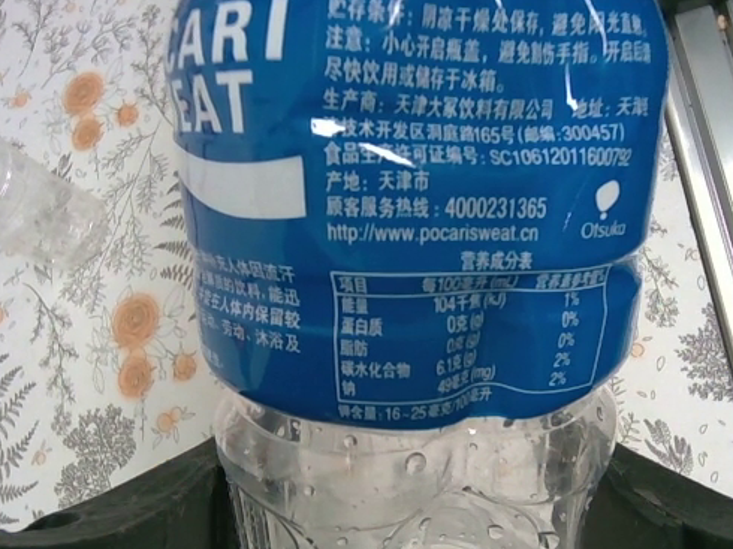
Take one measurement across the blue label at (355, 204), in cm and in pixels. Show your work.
Physical span ~ 5.5 cm
Edges: (186, 204), (648, 204)
Apparent span = 648 - 186 = 462 px
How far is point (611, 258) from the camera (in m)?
0.067
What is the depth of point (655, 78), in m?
0.063
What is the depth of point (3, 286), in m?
0.456
